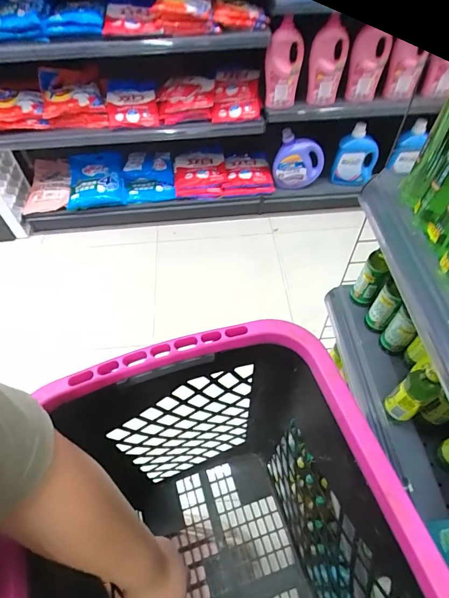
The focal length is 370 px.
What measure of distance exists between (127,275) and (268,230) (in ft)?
2.58

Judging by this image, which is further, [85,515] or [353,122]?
[353,122]

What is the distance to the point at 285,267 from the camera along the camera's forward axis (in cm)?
202.2

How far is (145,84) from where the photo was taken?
1.51 m

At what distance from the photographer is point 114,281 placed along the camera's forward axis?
194.7cm

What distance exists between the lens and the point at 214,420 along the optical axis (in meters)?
0.61

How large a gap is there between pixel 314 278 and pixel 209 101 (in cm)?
105.7

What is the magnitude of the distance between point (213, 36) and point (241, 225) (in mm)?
835

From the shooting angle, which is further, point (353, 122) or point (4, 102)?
point (353, 122)

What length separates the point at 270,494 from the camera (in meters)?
0.74

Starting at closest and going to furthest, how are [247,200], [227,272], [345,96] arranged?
[345,96] < [247,200] < [227,272]

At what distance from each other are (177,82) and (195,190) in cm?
45.2

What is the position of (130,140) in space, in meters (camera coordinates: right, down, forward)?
(-0.399, -0.670, 1.542)

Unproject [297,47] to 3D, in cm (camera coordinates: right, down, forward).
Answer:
(30.1, -103.2, 149.7)

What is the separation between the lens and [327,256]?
197.3 centimetres

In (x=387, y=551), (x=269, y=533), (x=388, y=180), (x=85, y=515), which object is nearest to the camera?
(x=85, y=515)

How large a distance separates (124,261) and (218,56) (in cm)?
101.2

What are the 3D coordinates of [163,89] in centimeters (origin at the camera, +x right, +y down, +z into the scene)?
(-25.7, -89.2, 155.0)

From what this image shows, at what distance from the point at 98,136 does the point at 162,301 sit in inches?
35.17

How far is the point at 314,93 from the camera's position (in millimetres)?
1560

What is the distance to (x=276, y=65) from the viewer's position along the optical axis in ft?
4.96

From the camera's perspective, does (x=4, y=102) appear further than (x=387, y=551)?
Yes

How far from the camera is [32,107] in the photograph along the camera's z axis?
1375mm
